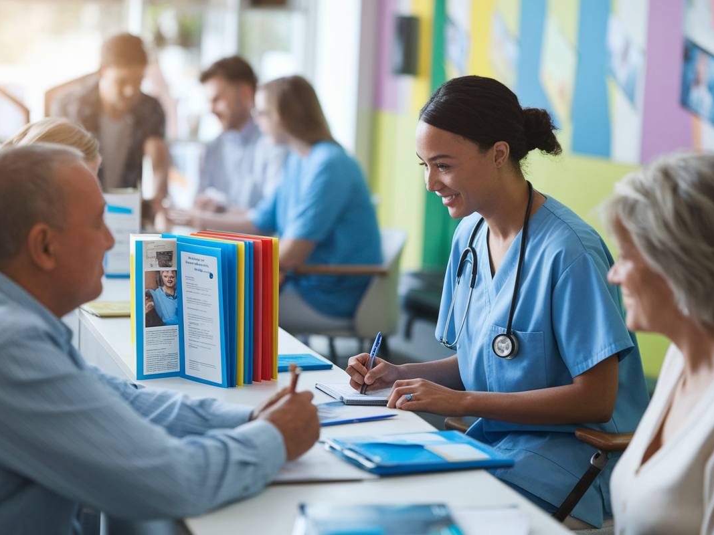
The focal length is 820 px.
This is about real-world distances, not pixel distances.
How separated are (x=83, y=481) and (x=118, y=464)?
50mm

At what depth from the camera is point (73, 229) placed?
124 cm

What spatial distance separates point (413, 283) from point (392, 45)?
2.01 metres

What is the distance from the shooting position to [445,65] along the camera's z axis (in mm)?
5844

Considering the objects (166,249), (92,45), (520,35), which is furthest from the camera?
(92,45)

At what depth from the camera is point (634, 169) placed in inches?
149

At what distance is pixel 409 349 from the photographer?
5.22 m

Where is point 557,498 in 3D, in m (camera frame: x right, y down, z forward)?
(0.43, 0.50, 1.77)

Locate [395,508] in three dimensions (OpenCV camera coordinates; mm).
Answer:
(55, 348, 1178)

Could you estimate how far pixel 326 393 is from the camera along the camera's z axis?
6.06 feet

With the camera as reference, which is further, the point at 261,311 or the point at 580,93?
the point at 580,93

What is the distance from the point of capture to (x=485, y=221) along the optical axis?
211cm

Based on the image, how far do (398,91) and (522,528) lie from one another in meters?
5.53

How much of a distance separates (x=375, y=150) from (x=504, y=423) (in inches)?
201

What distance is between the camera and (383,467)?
4.44 feet

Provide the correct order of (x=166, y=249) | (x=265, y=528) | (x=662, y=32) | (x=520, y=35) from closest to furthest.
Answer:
1. (x=265, y=528)
2. (x=166, y=249)
3. (x=662, y=32)
4. (x=520, y=35)

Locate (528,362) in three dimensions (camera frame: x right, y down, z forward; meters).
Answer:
(0.40, 0.22, 1.89)

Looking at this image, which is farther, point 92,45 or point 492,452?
point 92,45

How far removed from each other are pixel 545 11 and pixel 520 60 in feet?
1.12

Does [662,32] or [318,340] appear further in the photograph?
[318,340]

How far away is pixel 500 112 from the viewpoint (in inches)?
76.7

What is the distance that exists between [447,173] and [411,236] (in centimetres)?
431

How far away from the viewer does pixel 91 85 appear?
4661mm
